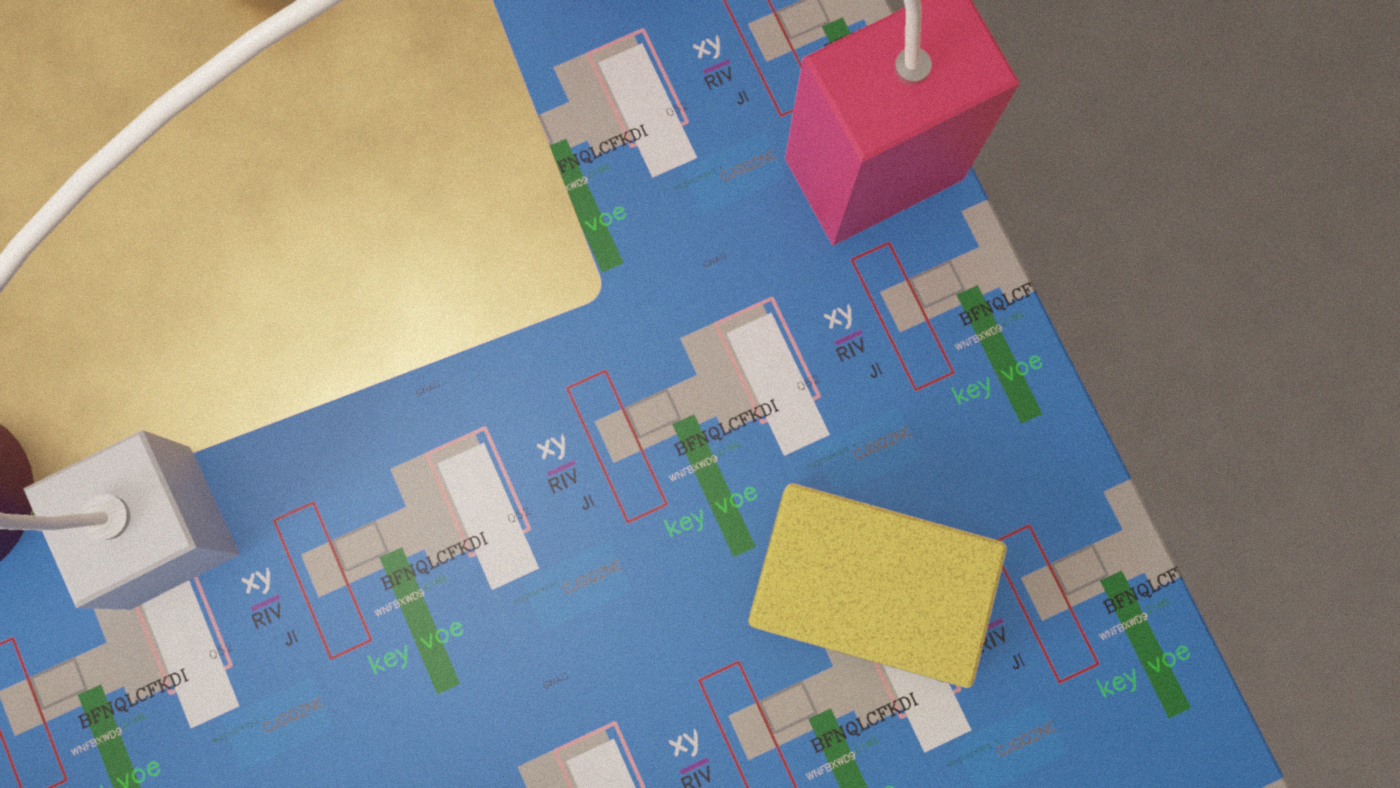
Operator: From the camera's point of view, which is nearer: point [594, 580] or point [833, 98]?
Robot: point [833, 98]
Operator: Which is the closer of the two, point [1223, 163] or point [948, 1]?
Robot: point [948, 1]
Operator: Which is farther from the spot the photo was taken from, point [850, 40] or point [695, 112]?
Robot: point [695, 112]
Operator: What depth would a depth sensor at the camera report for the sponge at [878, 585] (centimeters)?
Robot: about 69.6 cm
